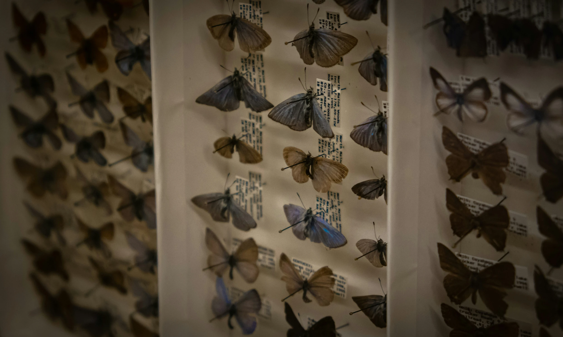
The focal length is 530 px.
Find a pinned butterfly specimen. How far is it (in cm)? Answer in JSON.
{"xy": [477, 282], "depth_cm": 20.1}
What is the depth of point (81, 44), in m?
0.284
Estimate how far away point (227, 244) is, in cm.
26.3
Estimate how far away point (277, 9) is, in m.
0.228
